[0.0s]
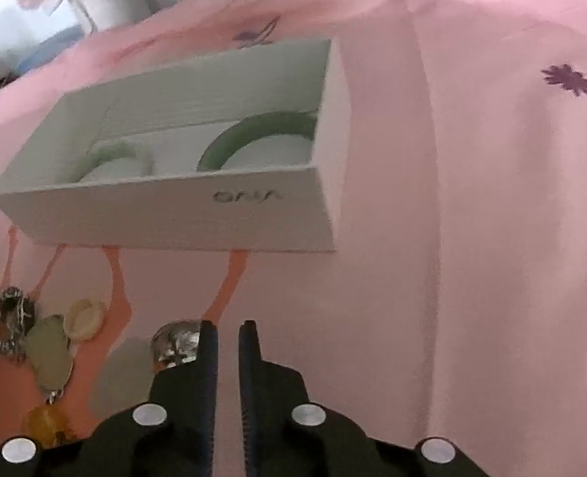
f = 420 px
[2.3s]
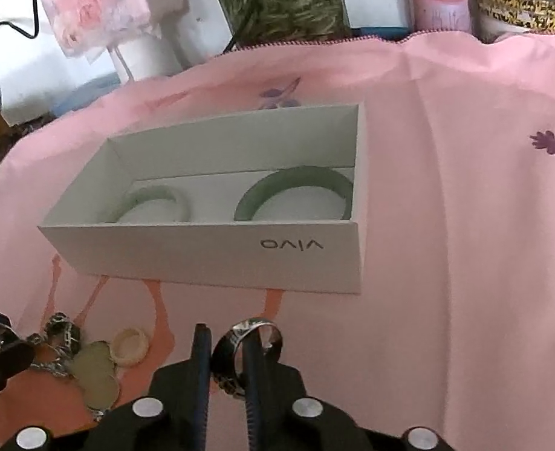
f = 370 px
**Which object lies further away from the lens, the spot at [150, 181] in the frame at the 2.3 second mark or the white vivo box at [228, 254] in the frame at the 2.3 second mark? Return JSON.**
{"answer": "spot at [150, 181] in the frame at the 2.3 second mark"}

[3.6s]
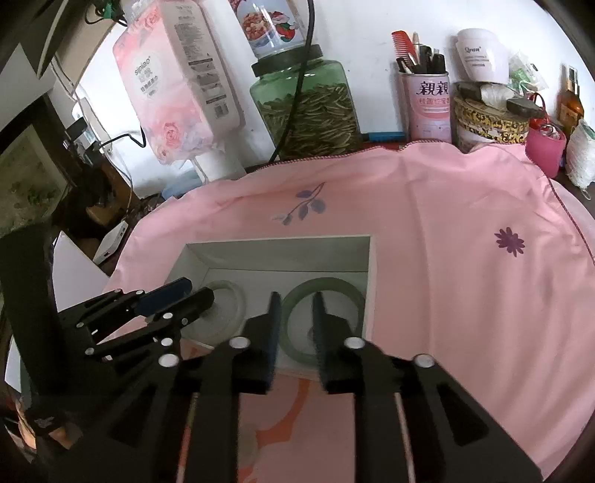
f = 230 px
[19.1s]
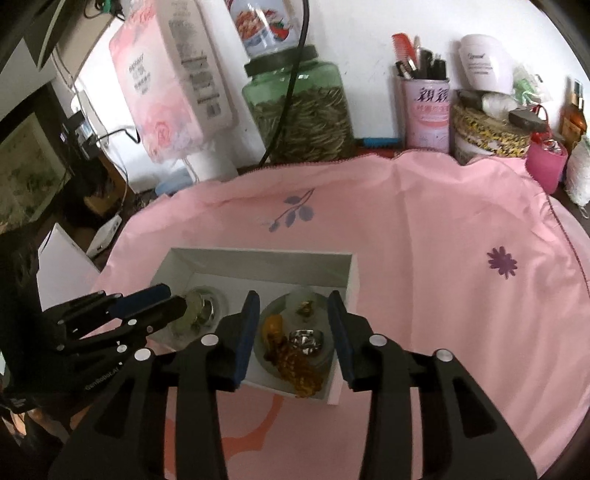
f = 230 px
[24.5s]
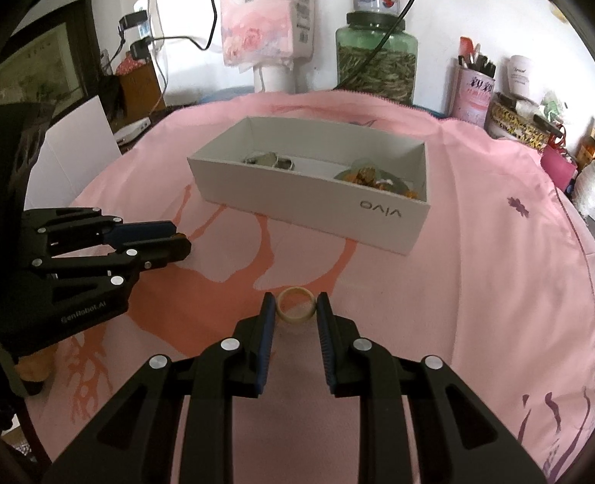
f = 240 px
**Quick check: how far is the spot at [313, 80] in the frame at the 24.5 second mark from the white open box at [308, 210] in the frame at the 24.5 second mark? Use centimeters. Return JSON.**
{"answer_cm": 34.9}

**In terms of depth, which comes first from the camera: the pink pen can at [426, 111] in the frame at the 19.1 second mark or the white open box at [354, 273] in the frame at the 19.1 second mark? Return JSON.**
{"answer": "white open box"}

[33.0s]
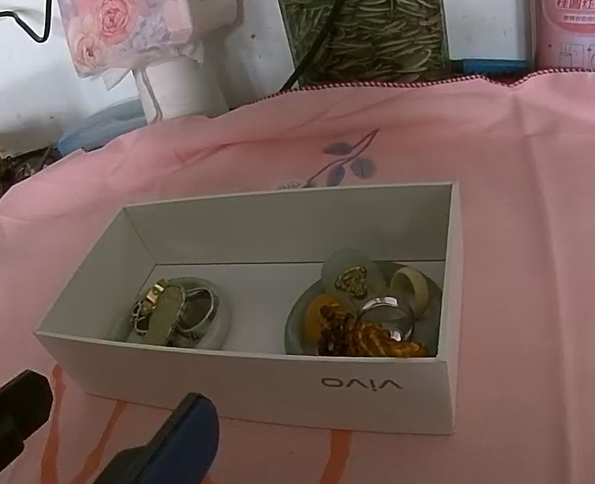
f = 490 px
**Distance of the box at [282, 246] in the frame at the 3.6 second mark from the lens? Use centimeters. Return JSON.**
{"answer_cm": 18.2}

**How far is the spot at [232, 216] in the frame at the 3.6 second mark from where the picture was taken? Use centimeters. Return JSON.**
{"answer_cm": 28.7}

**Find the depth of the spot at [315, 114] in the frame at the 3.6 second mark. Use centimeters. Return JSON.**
{"answer_cm": 22.0}

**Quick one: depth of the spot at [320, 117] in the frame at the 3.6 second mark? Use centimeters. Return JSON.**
{"answer_cm": 22.3}

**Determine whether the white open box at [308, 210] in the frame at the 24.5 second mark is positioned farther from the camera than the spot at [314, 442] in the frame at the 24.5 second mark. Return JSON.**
{"answer": true}

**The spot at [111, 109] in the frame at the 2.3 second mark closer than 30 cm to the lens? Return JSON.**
{"answer": false}

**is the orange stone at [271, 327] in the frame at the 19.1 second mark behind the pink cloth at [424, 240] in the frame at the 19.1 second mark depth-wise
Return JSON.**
{"answer": false}

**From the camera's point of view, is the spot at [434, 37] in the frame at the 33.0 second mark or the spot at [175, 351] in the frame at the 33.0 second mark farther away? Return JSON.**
{"answer": "spot at [434, 37] in the frame at the 33.0 second mark"}

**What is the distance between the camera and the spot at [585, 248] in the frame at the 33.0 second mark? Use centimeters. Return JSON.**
{"answer_cm": 20.2}

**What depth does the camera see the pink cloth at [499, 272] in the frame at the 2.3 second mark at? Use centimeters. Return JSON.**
{"answer_cm": 15.4}

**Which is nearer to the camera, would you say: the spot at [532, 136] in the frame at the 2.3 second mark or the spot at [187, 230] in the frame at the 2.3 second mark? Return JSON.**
{"answer": "spot at [187, 230] in the frame at the 2.3 second mark"}

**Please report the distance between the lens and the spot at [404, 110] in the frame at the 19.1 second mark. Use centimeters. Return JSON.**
{"answer_cm": 21.2}

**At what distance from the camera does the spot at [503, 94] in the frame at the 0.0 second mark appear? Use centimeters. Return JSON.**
{"answer_cm": 19.7}

